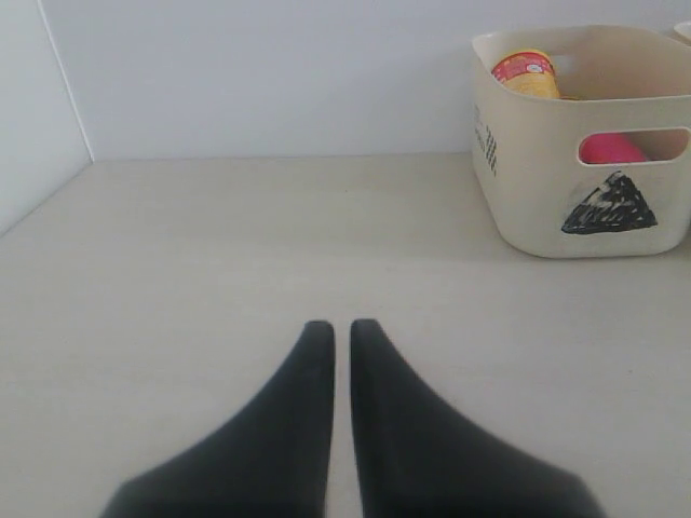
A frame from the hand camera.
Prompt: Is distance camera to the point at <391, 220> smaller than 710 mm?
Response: yes

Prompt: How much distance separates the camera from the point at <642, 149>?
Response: 486 mm

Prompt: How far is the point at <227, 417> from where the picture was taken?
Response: 350 mm

